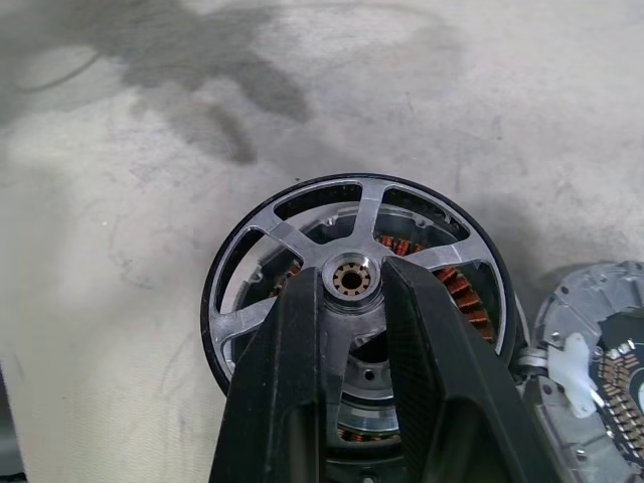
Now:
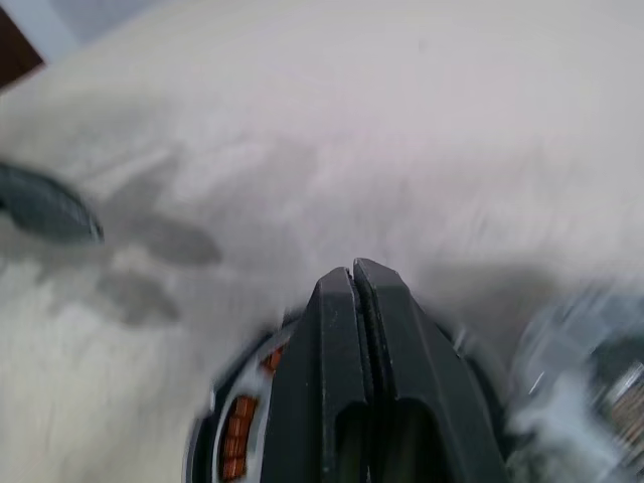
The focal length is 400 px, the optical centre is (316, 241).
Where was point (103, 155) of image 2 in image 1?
out of view
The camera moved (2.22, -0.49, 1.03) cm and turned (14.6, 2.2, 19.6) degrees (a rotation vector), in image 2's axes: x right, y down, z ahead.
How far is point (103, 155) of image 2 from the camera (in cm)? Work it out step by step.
Match in image 1: out of view, so can't triangulate
Estimated depth ≈ 35.2 cm
